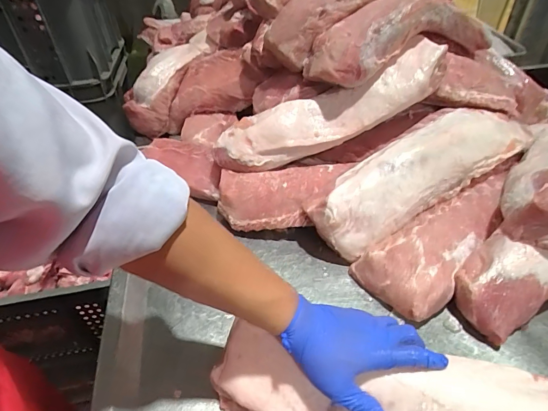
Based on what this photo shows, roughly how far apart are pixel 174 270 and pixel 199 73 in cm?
69.3

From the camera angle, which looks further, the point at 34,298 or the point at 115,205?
the point at 34,298

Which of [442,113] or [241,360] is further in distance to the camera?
[442,113]

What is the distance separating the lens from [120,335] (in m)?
0.497

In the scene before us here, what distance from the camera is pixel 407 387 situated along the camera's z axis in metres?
0.366

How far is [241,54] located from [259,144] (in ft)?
0.949

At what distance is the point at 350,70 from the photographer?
0.612 meters

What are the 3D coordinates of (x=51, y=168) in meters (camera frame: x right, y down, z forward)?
(-0.152, -0.025, 0.246)

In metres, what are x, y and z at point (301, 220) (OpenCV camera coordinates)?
(0.049, 0.026, 0.638)

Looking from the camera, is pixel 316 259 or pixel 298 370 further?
pixel 316 259

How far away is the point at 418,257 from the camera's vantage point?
54.0 cm

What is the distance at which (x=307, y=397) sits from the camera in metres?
0.386

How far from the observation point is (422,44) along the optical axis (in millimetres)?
663

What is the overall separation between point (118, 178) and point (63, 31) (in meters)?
0.606

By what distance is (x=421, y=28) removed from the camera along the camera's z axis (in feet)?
2.150

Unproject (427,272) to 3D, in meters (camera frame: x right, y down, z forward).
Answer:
(0.220, 0.096, 0.519)

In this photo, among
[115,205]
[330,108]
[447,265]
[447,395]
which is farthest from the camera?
[330,108]

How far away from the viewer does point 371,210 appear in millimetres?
581

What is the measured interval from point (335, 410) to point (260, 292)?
0.156 m

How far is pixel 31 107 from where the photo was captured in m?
0.243

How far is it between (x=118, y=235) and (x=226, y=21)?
795mm

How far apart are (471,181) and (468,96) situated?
0.165 meters

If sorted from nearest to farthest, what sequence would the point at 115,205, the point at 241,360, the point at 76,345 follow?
the point at 115,205, the point at 241,360, the point at 76,345
